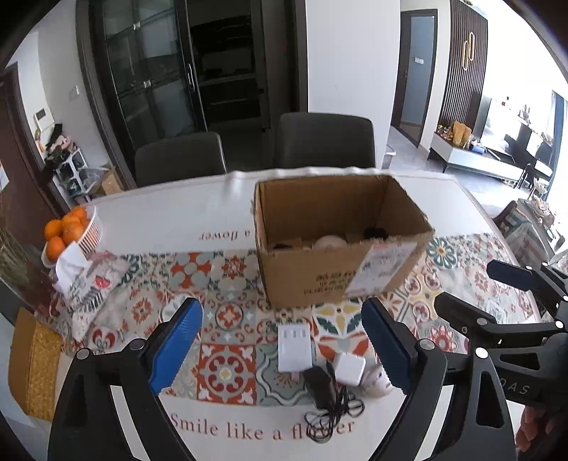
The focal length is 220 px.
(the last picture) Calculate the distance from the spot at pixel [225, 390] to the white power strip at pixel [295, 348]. 130 mm
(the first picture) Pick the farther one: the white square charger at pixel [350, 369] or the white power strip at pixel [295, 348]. The white power strip
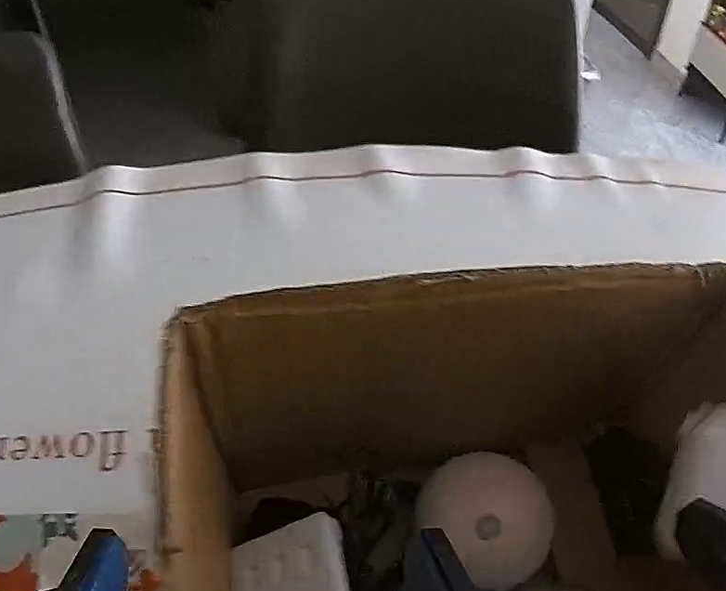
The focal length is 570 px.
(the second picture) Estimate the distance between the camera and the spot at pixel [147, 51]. 2139 mm
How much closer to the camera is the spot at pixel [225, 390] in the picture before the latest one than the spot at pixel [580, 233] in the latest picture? 179 mm
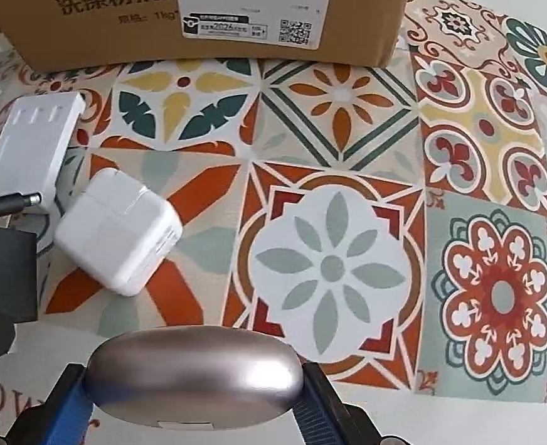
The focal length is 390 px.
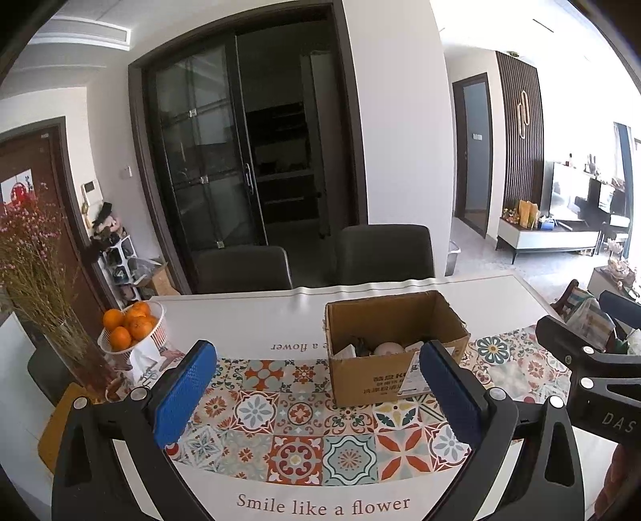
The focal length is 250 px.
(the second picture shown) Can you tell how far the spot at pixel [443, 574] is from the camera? 91 mm
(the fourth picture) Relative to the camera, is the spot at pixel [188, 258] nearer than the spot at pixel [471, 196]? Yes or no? Yes
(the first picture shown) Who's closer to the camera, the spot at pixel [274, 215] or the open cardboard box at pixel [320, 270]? The open cardboard box at pixel [320, 270]
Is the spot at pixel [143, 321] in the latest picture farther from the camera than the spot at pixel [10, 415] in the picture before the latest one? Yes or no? Yes
